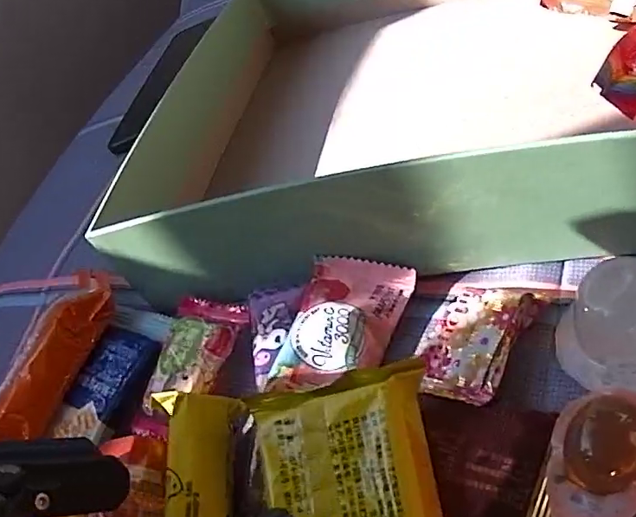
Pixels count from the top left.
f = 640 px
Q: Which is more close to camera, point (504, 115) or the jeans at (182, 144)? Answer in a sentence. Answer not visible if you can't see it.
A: not visible
Q: What's the distance from my viewpoint to the large yellow pack? Use inches. A rough figure will do. Answer in a sentence. Answer not visible if you can't see it.
A: The picture puts the large yellow pack at a depth of 7 inches.
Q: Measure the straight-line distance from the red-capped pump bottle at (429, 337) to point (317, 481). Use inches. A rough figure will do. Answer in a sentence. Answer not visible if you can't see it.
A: not visible
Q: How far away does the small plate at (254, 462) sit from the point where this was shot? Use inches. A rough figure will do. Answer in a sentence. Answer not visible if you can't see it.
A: not visible
Q: Depth to the green box at (533, 202), please. Use inches. A rough figure will do. Answer in a sentence. Answer not visible if you can't see it.
A: The green box at (533, 202) has a depth from the camera of 8 inches.
Q: Tell me how far into the scene the brown pack at (490, 479) sits, measured from the camera. Use inches. A rough figure will do. Answer in a sentence. Answer not visible if you can't see it.
A: The brown pack at (490, 479) sits 7 inches from the camera.
Q: Give me the direct distance from point (111, 362) to point (628, 158). Use inches. A rough figure will do. Answer in a sentence.
A: The segment joining point (111, 362) and point (628, 158) has a length of 9 inches.
